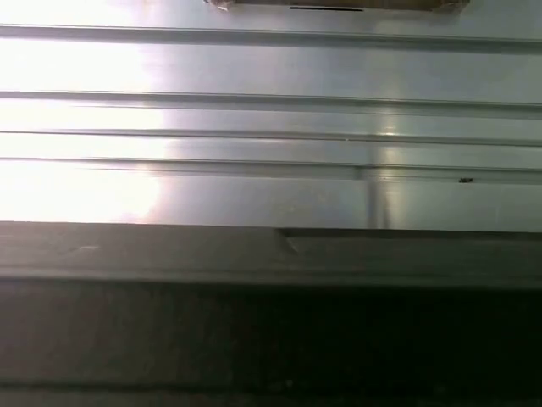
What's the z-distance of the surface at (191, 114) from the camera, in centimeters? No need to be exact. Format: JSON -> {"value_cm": 20}
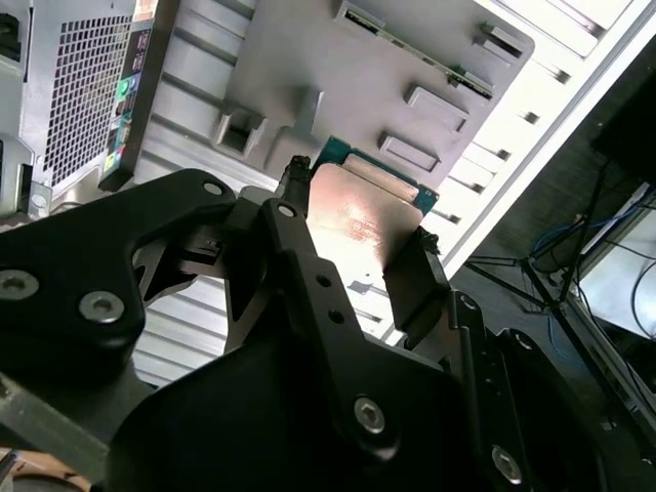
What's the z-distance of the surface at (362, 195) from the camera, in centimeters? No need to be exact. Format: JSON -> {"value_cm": 14}
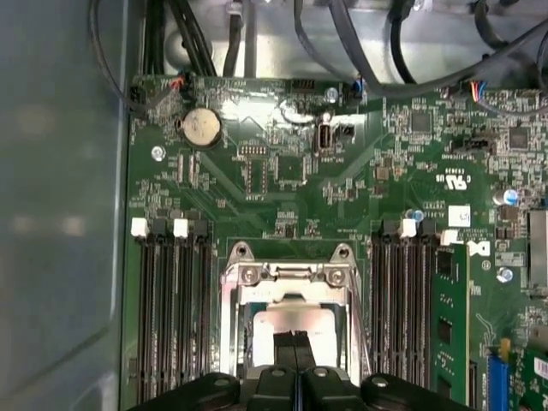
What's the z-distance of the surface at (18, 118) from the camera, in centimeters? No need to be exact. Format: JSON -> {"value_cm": 10}
